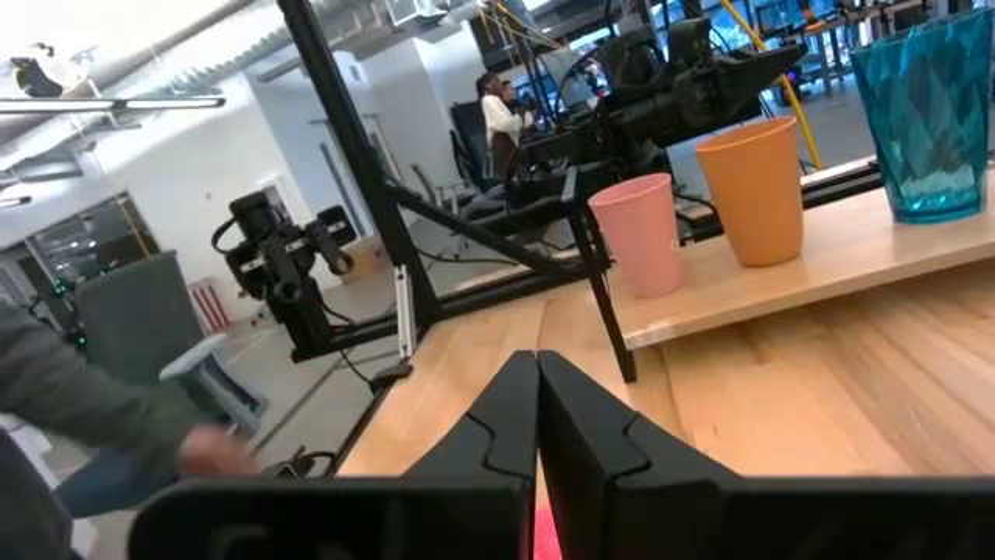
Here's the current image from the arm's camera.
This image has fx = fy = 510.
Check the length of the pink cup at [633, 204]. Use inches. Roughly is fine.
5 in.
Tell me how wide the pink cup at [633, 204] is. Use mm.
65 mm.
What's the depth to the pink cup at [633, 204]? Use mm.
466 mm.
